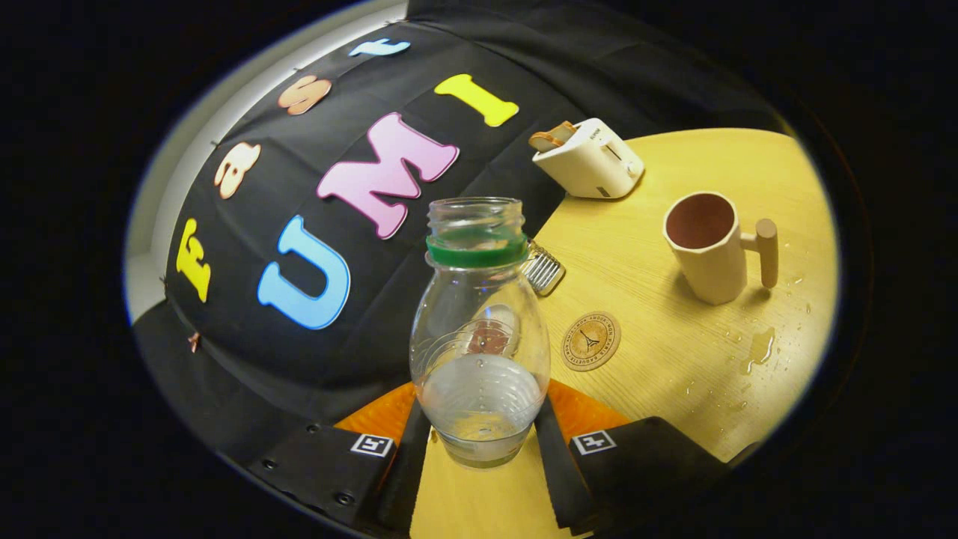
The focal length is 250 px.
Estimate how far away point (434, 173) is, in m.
0.619
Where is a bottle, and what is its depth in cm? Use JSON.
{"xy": [480, 334], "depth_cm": 7.6}
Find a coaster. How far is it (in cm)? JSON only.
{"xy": [593, 335], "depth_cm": 29.8}
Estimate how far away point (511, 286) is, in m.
0.079
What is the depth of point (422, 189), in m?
0.618
